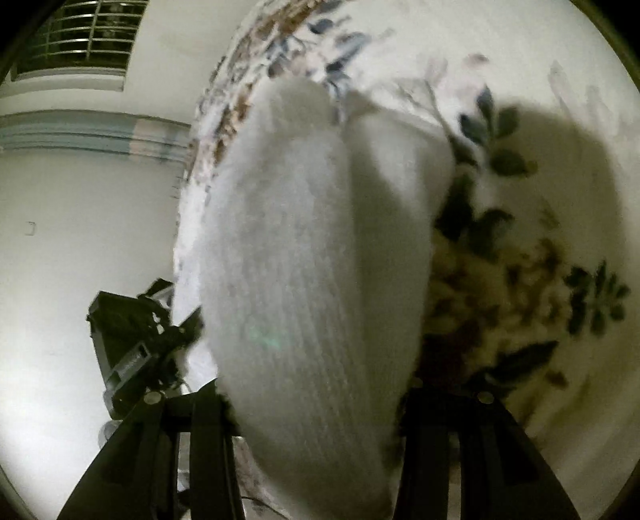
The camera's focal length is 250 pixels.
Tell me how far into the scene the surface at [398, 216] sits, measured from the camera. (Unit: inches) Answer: 3.0 inches.
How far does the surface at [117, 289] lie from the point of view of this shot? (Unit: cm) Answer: 122.1 centimetres.
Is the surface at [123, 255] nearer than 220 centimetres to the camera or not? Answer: Yep.
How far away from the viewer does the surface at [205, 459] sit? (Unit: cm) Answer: 5.0 centimetres.
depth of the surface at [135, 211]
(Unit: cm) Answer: 133.0 centimetres.
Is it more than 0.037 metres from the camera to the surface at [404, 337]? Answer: Yep.
